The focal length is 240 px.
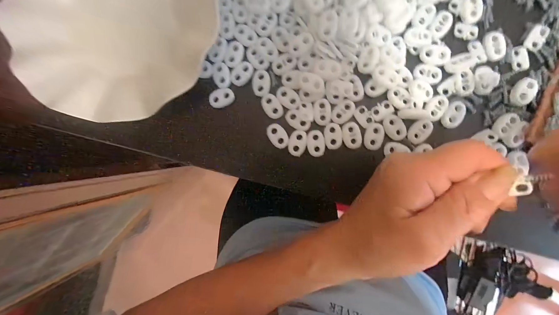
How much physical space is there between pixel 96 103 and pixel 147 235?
3.085 ft

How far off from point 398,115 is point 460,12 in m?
0.099

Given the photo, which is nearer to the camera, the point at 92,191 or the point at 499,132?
the point at 499,132

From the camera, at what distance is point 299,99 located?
20.8 centimetres

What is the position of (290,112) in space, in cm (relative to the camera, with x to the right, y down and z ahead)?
(0.9, -3.9, 20.8)

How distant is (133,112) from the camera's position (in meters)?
0.200

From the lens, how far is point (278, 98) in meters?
0.209

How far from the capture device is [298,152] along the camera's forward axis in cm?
20.9

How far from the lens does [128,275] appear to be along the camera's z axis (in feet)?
3.159

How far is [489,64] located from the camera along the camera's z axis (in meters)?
0.198

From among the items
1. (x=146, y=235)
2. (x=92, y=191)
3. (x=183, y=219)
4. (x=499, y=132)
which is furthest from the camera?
(x=183, y=219)

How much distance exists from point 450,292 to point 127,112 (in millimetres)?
765

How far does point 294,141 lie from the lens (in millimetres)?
209

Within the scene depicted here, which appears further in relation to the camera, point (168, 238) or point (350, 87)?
point (168, 238)

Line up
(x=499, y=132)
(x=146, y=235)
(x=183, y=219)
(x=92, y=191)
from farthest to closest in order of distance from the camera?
1. (x=183, y=219)
2. (x=146, y=235)
3. (x=92, y=191)
4. (x=499, y=132)

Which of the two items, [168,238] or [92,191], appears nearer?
[92,191]

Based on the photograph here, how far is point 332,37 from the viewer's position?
194mm

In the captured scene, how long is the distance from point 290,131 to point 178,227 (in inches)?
41.29

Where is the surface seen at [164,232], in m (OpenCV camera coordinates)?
(-0.497, 0.325, 1.036)

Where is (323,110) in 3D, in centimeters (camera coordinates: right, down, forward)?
(3.8, -4.0, 20.5)

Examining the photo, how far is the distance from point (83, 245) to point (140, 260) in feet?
1.075

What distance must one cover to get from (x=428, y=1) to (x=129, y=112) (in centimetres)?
26.4

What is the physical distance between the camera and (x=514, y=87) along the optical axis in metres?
0.194
